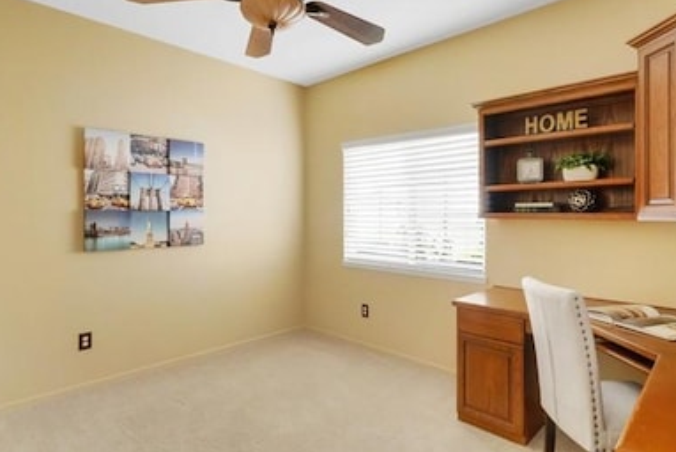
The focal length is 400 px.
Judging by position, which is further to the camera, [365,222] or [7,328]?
[365,222]

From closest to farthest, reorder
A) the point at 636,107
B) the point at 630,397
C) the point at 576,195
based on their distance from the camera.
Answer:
the point at 630,397
the point at 636,107
the point at 576,195

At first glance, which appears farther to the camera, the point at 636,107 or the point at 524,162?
the point at 524,162

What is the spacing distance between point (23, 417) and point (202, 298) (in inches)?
55.9

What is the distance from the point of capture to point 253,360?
3.62 meters

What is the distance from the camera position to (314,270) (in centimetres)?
449

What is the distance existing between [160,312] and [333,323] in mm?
1690

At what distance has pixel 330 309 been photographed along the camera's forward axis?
4.32 metres

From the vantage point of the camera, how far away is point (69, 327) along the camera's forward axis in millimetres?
3011

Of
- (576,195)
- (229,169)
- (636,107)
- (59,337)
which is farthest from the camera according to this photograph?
(229,169)

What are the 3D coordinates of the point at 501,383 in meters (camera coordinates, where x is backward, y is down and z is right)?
(-2.34, 0.90, 0.95)

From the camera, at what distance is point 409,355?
360 centimetres

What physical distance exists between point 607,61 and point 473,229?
4.77 ft

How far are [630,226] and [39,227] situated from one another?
3.89 m

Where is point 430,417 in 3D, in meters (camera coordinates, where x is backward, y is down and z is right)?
(-2.60, 1.20, 0.60)

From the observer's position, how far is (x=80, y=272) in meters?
3.05

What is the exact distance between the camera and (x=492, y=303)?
7.96 ft

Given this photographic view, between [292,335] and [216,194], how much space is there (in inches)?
65.8

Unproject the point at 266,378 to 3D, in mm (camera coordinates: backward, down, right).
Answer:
(-3245, 1187, -553)

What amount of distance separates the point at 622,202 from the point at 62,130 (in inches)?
149

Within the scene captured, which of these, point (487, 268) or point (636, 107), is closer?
point (636, 107)

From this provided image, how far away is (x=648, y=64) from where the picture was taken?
2.03 metres

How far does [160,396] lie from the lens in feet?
9.68
